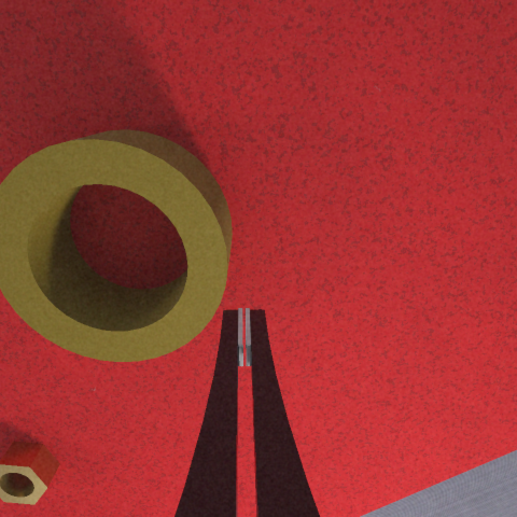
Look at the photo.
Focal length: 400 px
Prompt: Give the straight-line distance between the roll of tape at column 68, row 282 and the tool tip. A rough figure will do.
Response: approx. 5 in

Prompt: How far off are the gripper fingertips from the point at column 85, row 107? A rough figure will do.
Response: approx. 6 in

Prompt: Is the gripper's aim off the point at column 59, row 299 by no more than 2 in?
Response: no

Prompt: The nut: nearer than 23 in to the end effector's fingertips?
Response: yes

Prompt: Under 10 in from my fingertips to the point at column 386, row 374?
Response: yes

